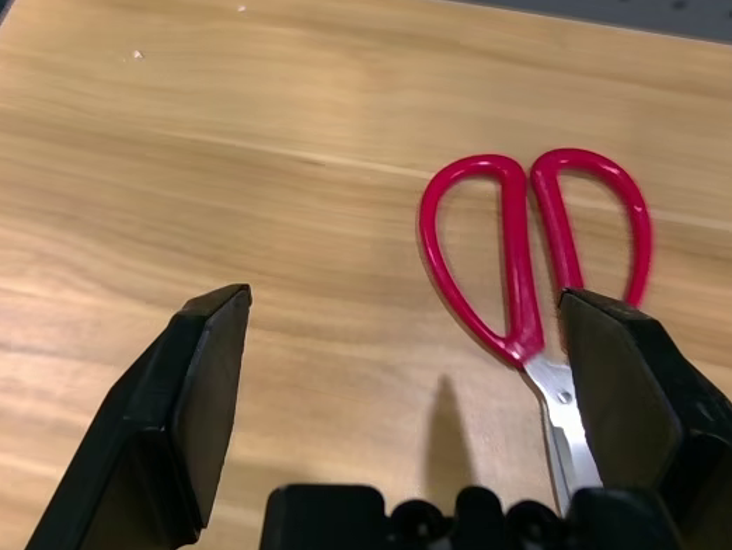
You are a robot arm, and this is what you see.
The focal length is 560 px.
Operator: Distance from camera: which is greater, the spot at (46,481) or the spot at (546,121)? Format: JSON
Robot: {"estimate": "spot at (546,121)"}
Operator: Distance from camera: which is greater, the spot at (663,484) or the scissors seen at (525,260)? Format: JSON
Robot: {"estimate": "scissors seen at (525,260)"}
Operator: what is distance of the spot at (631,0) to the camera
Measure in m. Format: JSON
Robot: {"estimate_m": 0.240}
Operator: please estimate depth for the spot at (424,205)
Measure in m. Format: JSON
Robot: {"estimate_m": 0.213}
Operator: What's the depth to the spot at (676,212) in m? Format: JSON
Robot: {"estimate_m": 0.216}
